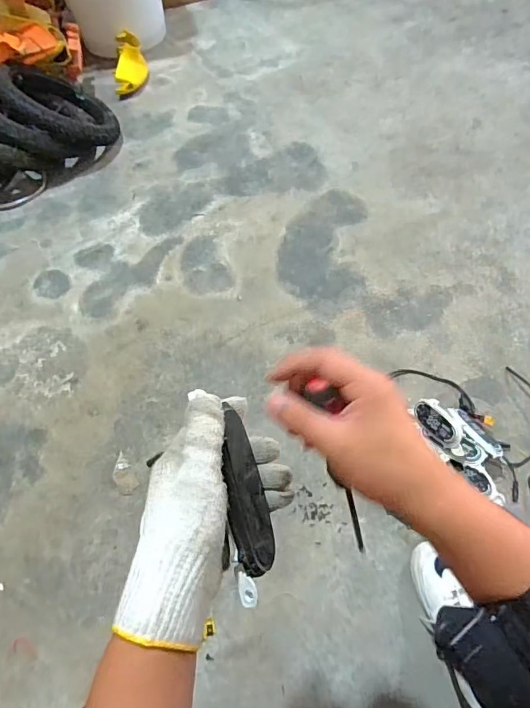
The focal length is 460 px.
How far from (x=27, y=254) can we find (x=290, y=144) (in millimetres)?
840

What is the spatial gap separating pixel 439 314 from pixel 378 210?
363 mm

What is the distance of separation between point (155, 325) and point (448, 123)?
3.631 feet

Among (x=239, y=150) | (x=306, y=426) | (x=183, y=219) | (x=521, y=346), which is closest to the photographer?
(x=306, y=426)

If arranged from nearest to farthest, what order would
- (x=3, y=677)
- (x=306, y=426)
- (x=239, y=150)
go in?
(x=306, y=426) → (x=3, y=677) → (x=239, y=150)

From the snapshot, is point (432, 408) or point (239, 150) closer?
point (432, 408)

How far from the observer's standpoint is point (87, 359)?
107.7 centimetres

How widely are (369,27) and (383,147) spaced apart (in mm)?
788

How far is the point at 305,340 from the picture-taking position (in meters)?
1.05

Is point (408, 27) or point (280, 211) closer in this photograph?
point (280, 211)

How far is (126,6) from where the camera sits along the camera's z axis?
5.304ft

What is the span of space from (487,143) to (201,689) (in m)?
1.52

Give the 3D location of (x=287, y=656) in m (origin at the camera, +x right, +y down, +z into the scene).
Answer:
(0.037, 0.497, 0.758)

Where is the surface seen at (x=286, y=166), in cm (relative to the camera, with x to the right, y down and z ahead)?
(6.6, -56.3, 136.0)

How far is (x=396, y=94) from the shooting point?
1517 millimetres

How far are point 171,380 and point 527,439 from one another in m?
0.75

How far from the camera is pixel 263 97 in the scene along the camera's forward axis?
5.097 ft

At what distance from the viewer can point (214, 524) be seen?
30.3 cm

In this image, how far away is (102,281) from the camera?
1181 millimetres

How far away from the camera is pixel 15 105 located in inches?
51.13

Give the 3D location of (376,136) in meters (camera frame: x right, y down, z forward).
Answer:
(0.347, -0.676, 1.400)

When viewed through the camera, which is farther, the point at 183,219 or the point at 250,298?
the point at 183,219

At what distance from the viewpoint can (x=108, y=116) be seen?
1.46 metres
